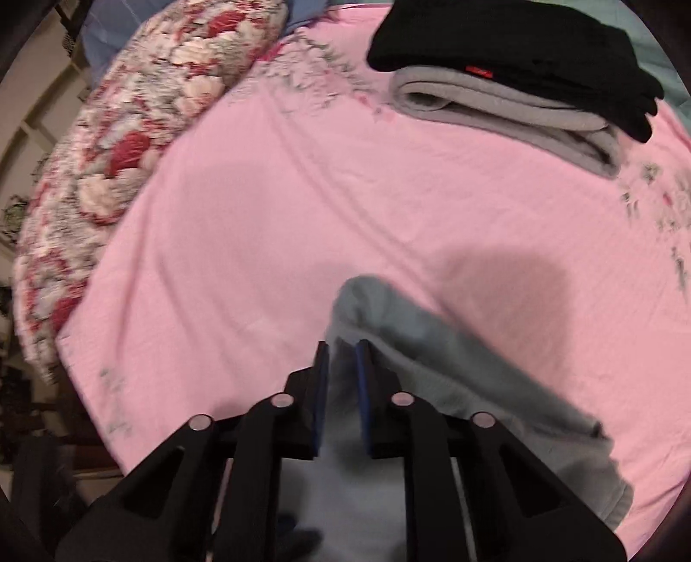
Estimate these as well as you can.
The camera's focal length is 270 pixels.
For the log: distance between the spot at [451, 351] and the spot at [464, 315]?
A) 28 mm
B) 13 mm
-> A)
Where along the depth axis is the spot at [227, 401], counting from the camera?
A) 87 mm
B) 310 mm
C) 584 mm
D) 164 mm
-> D)
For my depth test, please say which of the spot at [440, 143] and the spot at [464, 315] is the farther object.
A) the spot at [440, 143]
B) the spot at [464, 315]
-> A)
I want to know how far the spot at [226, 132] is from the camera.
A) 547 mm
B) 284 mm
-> B)
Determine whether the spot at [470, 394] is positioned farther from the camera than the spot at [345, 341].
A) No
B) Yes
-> A)
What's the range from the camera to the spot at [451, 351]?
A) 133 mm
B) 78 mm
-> A)
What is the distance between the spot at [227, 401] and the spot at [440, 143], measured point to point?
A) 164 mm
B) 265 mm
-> B)
